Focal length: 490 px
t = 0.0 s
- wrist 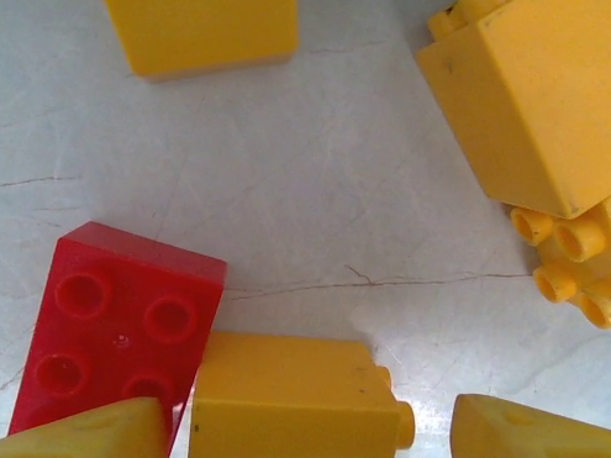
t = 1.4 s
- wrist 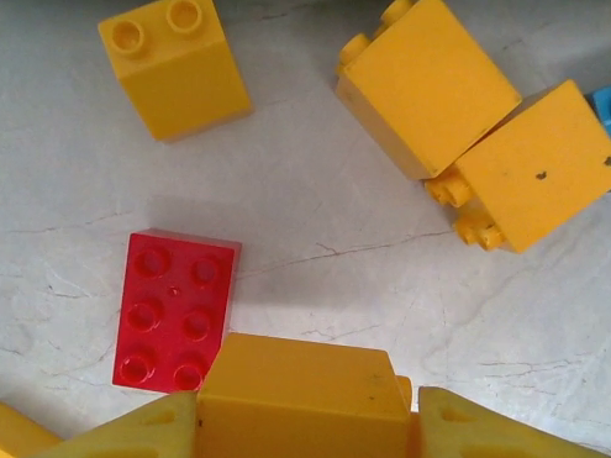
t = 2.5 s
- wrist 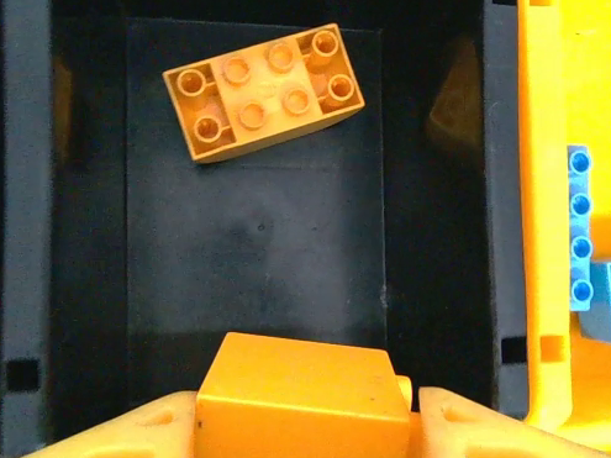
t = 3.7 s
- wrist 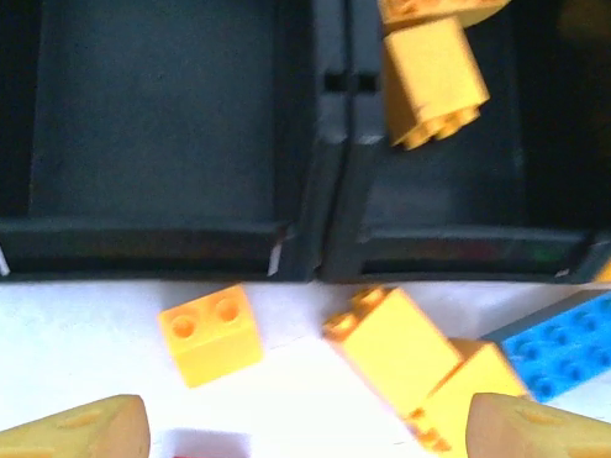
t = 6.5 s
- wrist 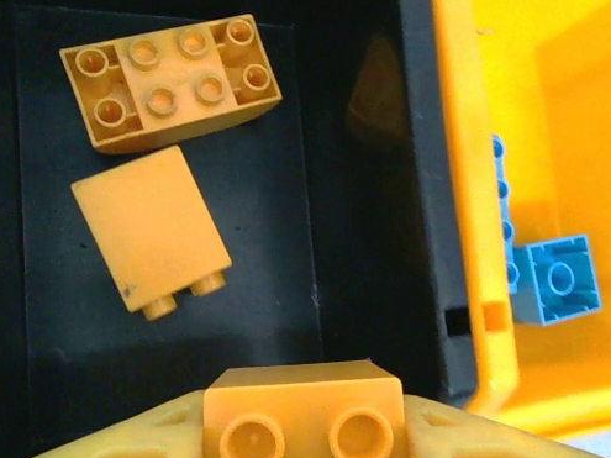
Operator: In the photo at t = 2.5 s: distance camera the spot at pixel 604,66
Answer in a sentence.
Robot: Relative to the camera, the spot at pixel 604,66 sits at a depth of 21.0 cm.
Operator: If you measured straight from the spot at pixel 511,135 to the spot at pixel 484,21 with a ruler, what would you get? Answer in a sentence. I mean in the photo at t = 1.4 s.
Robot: From the spot at pixel 511,135 to the spot at pixel 484,21 it is 5.2 cm.
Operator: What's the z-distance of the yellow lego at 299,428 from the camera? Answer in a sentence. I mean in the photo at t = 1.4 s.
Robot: The yellow lego at 299,428 has a depth from the camera of 7.7 cm.
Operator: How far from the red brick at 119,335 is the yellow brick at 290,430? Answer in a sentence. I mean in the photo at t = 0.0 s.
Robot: The segment joining the yellow brick at 290,430 and the red brick at 119,335 has a length of 3.7 cm.
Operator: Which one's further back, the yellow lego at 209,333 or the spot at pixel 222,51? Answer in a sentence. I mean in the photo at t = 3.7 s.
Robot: Of the yellow lego at 209,333 and the spot at pixel 222,51, the one sitting further away is the spot at pixel 222,51.
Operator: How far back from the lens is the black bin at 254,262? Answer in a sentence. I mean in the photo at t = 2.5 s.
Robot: The depth of the black bin at 254,262 is 18.5 cm.
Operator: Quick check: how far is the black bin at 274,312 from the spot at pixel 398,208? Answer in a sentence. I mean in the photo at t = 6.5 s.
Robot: The 3D distance between the black bin at 274,312 and the spot at pixel 398,208 comes to 7.1 cm.
